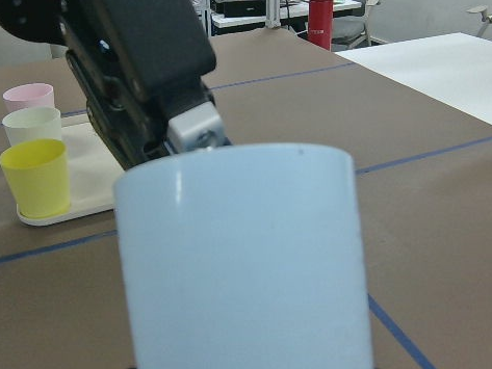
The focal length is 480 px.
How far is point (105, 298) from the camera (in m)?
0.469
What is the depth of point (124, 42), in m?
0.170
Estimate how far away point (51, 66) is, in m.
1.203
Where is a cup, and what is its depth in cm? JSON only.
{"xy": [242, 256], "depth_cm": 11.8}
